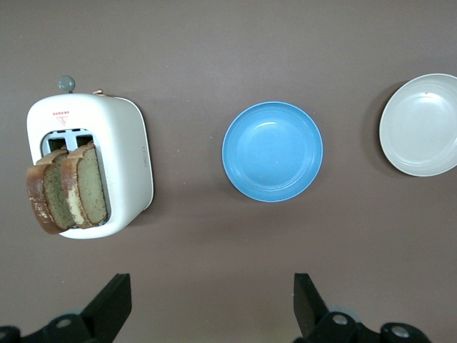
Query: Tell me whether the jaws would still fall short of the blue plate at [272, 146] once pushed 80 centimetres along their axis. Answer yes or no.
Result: No.
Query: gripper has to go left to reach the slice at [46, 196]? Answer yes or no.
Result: Yes.
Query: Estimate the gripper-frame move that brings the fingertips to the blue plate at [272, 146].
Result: 9.4 centimetres to the right / 8.3 centimetres up / 40.7 centimetres forward.
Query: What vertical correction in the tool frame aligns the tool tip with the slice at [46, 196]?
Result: 1.8 centimetres up.
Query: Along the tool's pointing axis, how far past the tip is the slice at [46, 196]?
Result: 18.9 centimetres.
